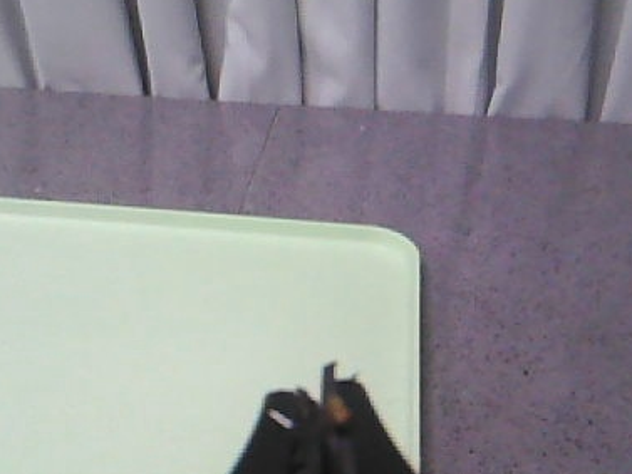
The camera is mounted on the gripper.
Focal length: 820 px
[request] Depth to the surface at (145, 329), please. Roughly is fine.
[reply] Its depth is about 0.47 metres.
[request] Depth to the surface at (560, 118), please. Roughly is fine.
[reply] Its depth is about 0.75 metres.
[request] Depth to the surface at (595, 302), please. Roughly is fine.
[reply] Its depth is about 0.51 metres.
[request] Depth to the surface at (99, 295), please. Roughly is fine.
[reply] Its depth is about 0.49 metres.
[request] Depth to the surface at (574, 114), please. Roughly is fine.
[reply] Its depth is about 0.75 metres.
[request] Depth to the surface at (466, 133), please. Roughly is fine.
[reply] Its depth is about 0.72 metres.
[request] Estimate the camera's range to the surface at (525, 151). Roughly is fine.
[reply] Maybe 0.69 metres.
